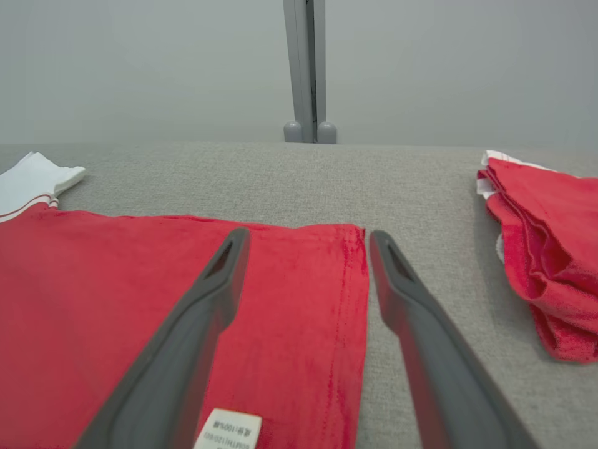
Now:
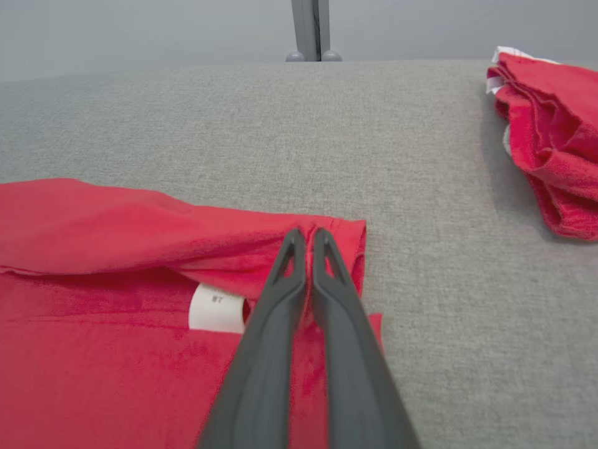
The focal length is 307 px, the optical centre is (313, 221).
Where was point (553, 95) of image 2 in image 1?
[544, 221]
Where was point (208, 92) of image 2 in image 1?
[211, 178]
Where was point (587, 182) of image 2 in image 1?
[580, 314]
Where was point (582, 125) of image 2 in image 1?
[573, 261]
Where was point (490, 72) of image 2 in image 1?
[479, 174]
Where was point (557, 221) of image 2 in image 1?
[553, 345]
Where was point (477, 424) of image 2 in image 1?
out of view
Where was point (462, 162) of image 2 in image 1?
[458, 268]
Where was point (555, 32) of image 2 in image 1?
[535, 112]
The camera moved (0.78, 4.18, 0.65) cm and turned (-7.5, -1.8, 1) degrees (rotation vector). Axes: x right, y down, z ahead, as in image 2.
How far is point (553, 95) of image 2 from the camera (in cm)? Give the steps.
In image 1: (544, 221)
Lens distortion: too large to triangulate
Estimated depth ≈ 15.5 cm
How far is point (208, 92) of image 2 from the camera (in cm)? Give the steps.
In image 1: (211, 178)
Lens distortion: small
Corrected for the turn = (211, 178) rotated by (7.5, 1.8, -1) degrees = (218, 138)
Disparity in y = 138 - 92 = 46 px
Pixels from centre = 138 - 221 = -83 px
Depth = (focal length * move down - pixels from centre * move ahead) / disparity = (307 * 4.18 - (-83) * 0.65) / 46 = (1283.26 - (-53.95)) / 46 = 1337.21 / 46 = 29.1 cm
